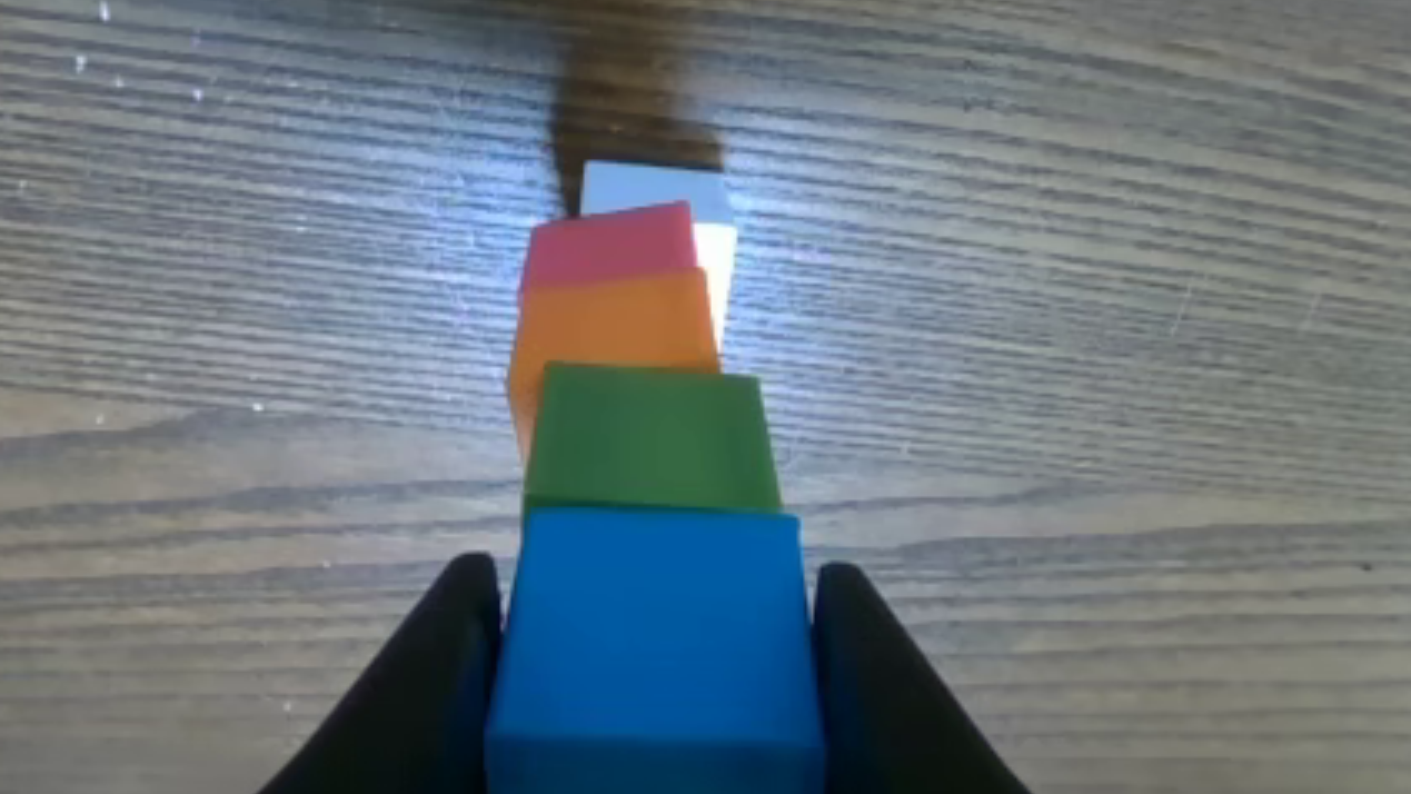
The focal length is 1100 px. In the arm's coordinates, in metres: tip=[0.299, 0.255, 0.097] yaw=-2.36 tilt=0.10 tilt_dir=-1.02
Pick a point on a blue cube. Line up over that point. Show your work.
Blue cube: pixel (652, 652)
Spot straight below the gripper: (642, 627)
Gap right in the picture ~ 0.001 m
Gap up in the picture ~ 0.008 m (measured in the arm's xy plane; from this camera angle, the point appears below the landing spot)
Picture right, in the arm's axes = (cos(yaw), sin(yaw)) = (cos(-2.36), sin(-2.36)) = (-0.710, -0.704)
Picture up, in the arm's axes = (-sin(yaw), cos(yaw)) = (0.704, -0.710)
Move = gap right * picture right + gap up * picture up = 0.001 * (-0.710, -0.704) + 0.008 * (0.704, -0.710) = (0.005, -0.006) m
Goal = tip + move = (0.299, 0.255) + (0.005, -0.006) = (0.304, 0.249) m
Length of the move = sqrt(0.005**2 + (-0.006)**2) = 0.008 m
Already lined up (within 0.02 m)? 0.008 < 0.02, so yes
